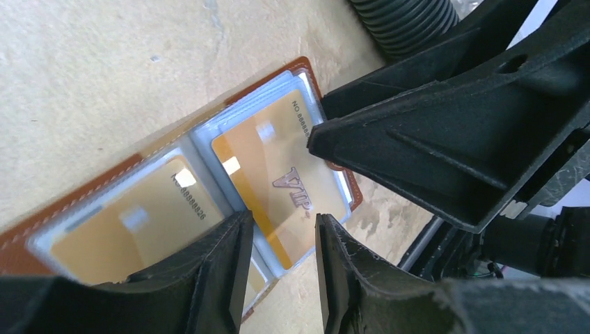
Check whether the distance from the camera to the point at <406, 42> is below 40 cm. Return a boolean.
True
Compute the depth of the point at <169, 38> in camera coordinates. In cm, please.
Depth: 12.4 cm.
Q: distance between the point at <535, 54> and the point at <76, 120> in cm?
That's roughly 15.7 cm.
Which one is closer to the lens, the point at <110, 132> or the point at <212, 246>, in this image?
Going with the point at <212, 246>.
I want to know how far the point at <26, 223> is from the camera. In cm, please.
Roughly 10.4 cm.
